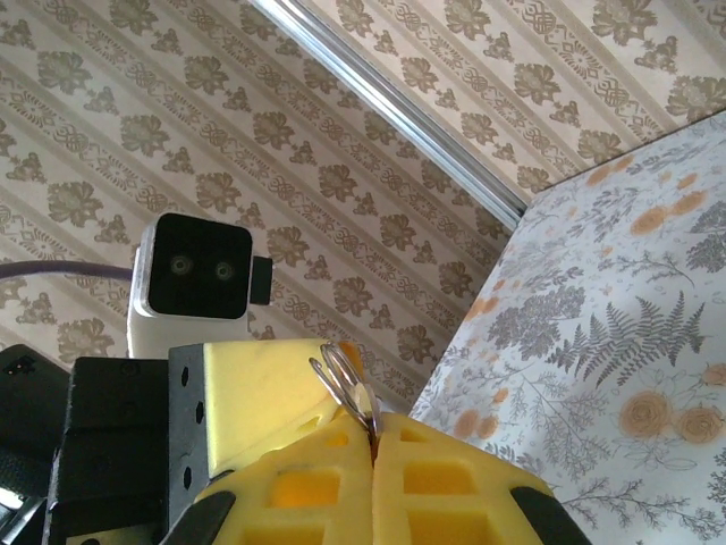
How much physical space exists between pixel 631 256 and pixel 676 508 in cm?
26.7

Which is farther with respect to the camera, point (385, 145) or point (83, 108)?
point (385, 145)

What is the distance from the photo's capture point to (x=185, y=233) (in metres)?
0.178

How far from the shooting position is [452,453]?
0.241 feet

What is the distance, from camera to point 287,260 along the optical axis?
71.1 cm

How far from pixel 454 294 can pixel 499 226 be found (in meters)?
0.171

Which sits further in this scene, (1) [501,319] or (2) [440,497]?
(1) [501,319]

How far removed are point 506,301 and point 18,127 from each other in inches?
28.66

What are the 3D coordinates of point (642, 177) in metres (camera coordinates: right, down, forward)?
(0.344, -0.117, 0.546)

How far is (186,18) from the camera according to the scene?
71.2 cm

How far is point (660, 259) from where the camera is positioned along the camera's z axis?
1.407ft

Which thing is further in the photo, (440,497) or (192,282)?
(192,282)

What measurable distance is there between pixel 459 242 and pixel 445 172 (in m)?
0.135

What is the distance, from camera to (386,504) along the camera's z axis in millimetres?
61

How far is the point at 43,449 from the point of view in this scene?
182 millimetres

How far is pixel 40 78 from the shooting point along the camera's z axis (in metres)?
0.632

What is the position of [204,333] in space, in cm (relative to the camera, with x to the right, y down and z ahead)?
(-6.6, 2.5, 18.2)
